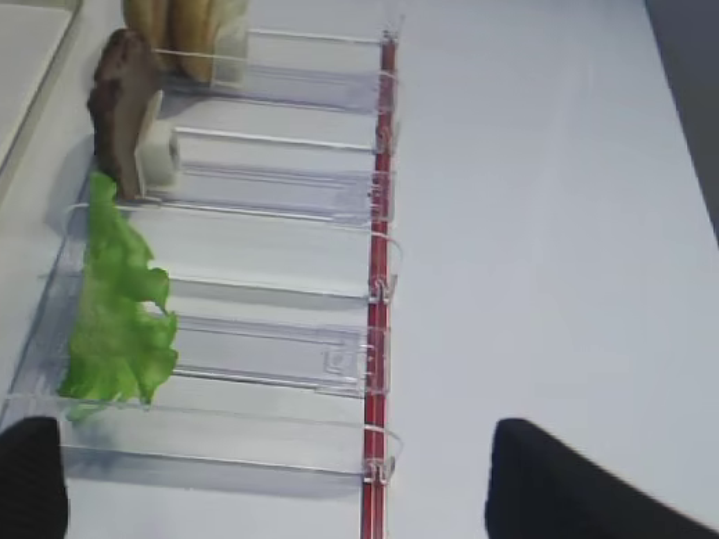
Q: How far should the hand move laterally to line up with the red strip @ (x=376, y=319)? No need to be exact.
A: Right by 0.05 m
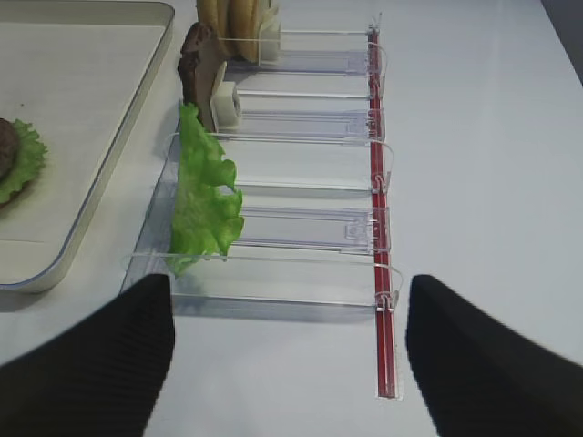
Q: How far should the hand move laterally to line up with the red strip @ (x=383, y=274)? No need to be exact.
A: Right by 0.07 m
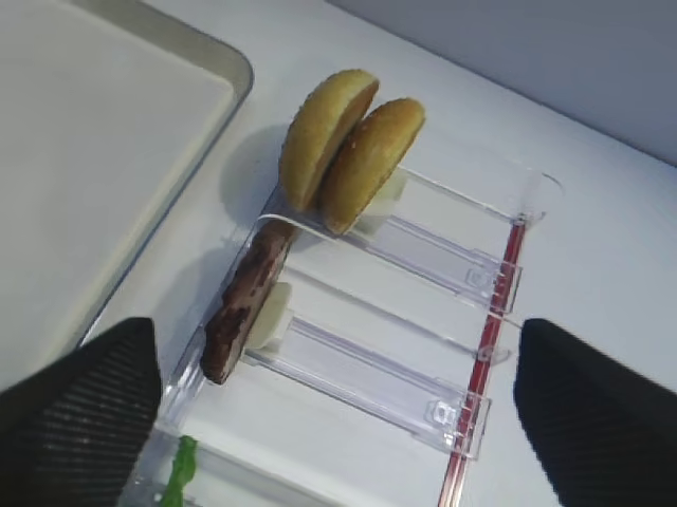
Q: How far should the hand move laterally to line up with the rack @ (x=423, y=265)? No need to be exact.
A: Right by 0.06 m
